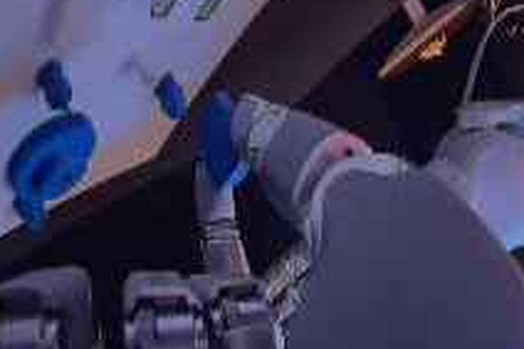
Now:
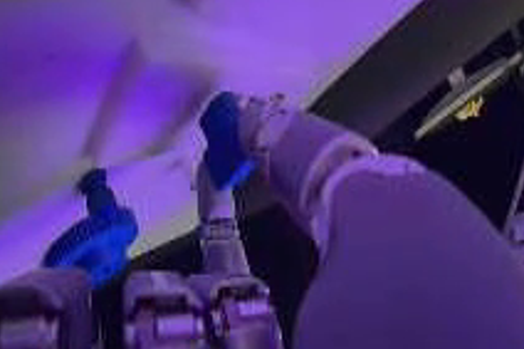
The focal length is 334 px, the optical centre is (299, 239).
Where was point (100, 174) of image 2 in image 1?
[56, 68]
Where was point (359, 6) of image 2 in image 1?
out of view
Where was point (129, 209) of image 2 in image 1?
[86, 113]
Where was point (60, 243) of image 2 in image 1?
[23, 146]
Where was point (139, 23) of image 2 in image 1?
out of view
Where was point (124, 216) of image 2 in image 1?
[82, 120]
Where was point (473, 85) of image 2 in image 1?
[434, 21]
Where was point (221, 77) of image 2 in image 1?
out of view
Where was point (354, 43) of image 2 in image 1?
out of view
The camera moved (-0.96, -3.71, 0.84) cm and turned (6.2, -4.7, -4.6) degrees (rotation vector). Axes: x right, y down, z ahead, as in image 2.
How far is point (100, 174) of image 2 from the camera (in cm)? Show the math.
In image 1: (56, 68)
Lens distortion: too large to triangulate
Estimated depth ~ 13.5 cm
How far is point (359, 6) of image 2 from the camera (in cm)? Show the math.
In image 1: out of view, so can't triangulate
Estimated depth ~ 14.8 cm
